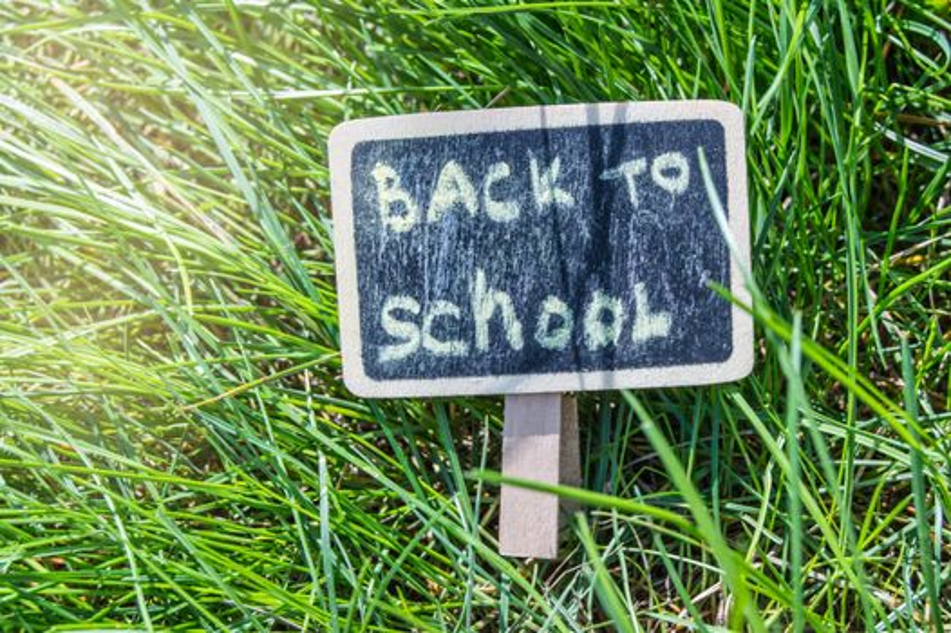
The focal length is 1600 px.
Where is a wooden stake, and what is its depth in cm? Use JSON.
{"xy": [537, 462], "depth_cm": 28.2}
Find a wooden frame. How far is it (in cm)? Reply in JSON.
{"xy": [536, 120], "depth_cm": 28.7}
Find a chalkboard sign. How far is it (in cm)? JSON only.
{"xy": [539, 250], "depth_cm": 28.6}
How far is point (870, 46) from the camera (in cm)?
31.0
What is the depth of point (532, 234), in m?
0.29
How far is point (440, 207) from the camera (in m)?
0.29
